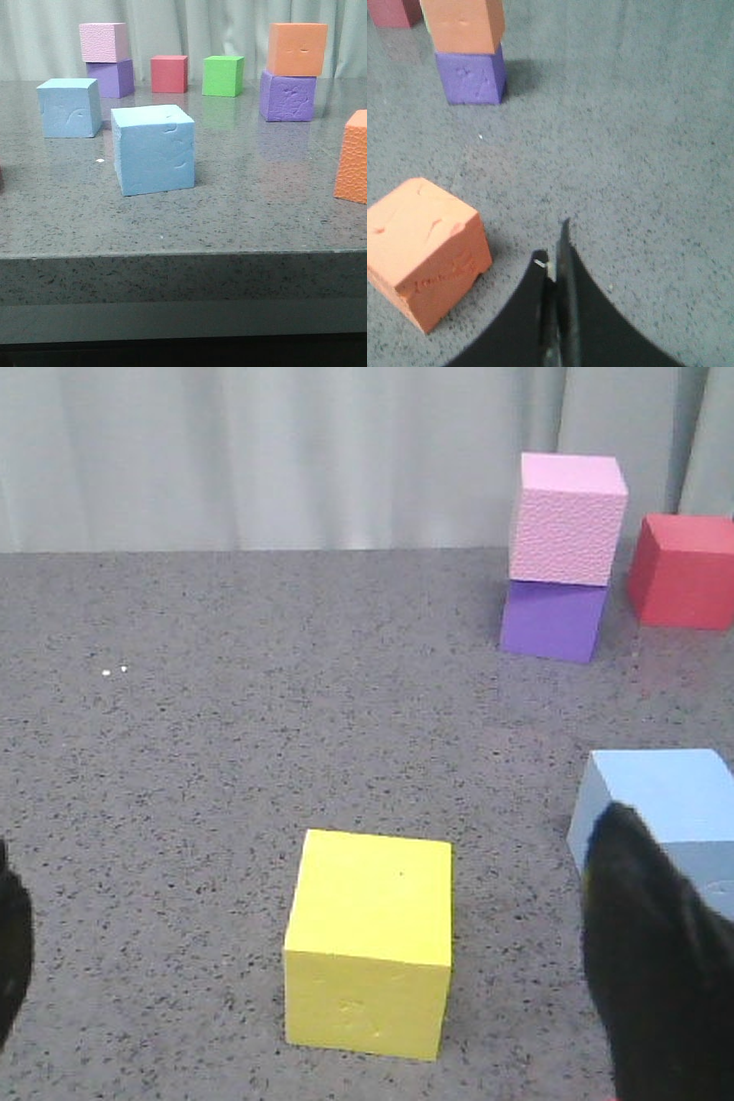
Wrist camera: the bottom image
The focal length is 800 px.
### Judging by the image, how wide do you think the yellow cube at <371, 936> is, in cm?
6.0 centimetres

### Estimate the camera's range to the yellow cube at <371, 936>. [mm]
291 millimetres

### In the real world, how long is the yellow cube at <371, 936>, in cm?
8.4 centimetres

